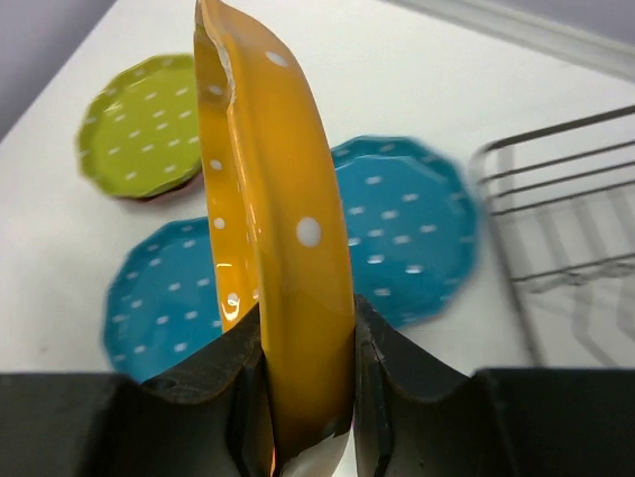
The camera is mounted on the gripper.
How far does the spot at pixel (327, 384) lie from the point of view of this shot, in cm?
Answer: 10.0
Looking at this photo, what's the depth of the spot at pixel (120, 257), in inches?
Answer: 19.7
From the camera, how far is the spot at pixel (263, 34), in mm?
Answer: 119
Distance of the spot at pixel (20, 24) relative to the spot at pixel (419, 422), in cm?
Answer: 77.9
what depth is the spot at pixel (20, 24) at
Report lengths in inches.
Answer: 24.1
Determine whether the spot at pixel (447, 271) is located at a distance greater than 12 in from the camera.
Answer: Yes
